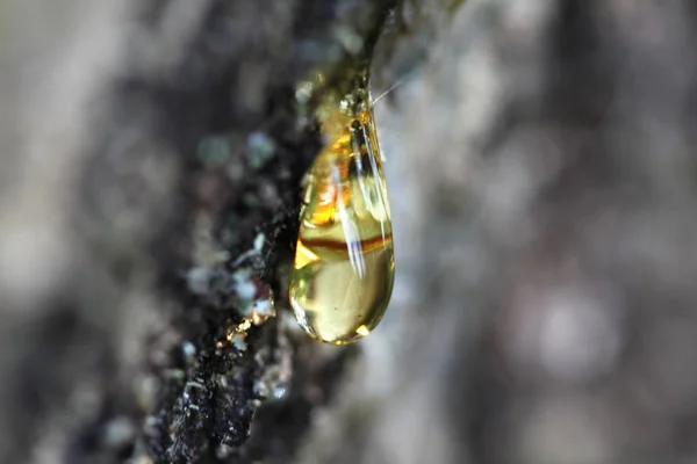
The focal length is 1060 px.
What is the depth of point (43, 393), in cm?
6.1
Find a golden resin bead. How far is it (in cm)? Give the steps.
Position in the image: (343, 233)
Endpoints: (336, 342), (352, 110)
Size in pixels = sqrt((352 - 336)**2 + (342 - 110)**2) = 233 px
Real size ~ 1.2 cm
Depth = focal length * real size / size in pixels = 1060 * 1.2 / 233 = 5.5 cm
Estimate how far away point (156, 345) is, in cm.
5.7
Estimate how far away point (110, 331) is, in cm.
5.9
